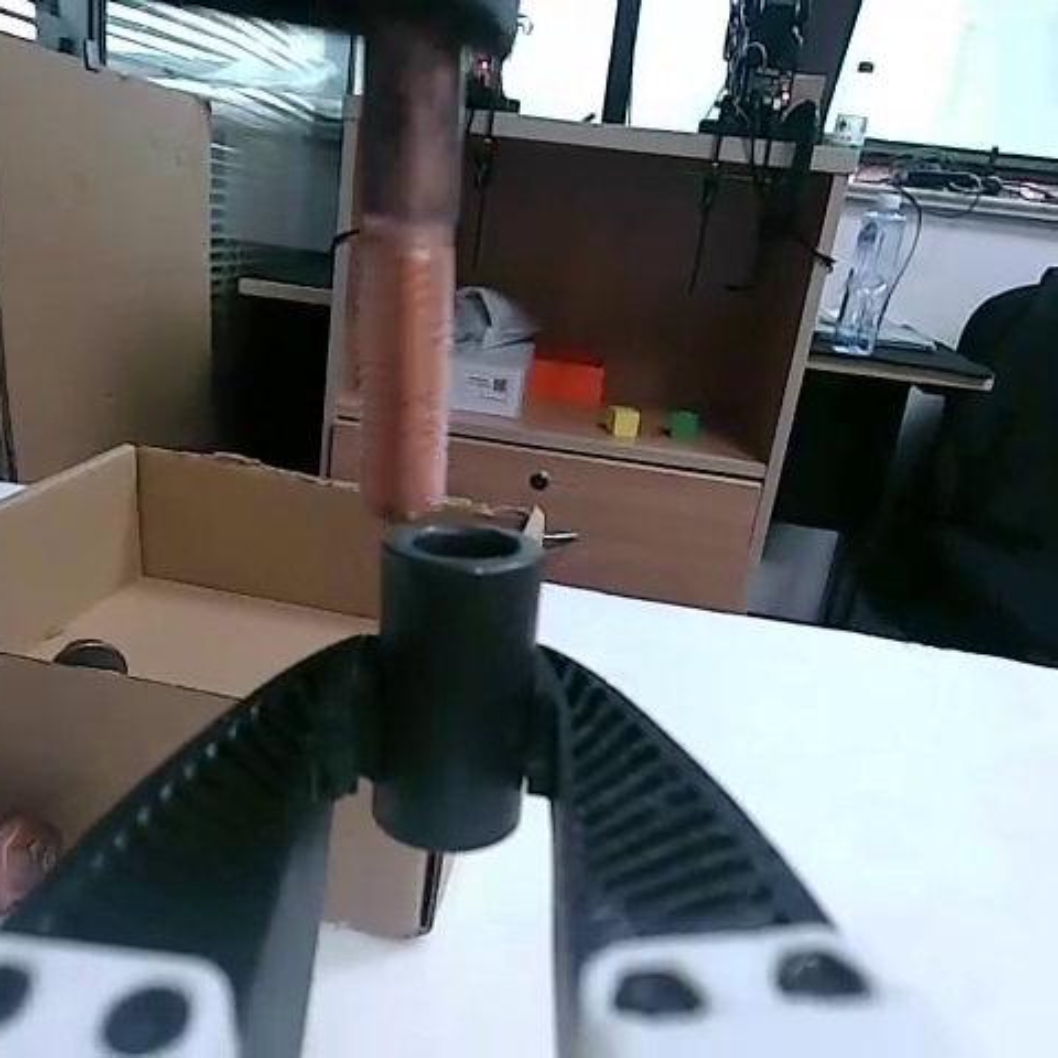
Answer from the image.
Input: I'm about to grab the short black cylindrical sleeve. How wide is it? Give it in inches.
Output: approximately 0.8 in
Input: Whats the length of the short black cylindrical sleeve
Give it in inches.
Output: approximately 1.6 in
Input: What's the z-distance of the short black cylindrical sleeve from the camera? Give it in inches.
Output: approximately 4.6 in
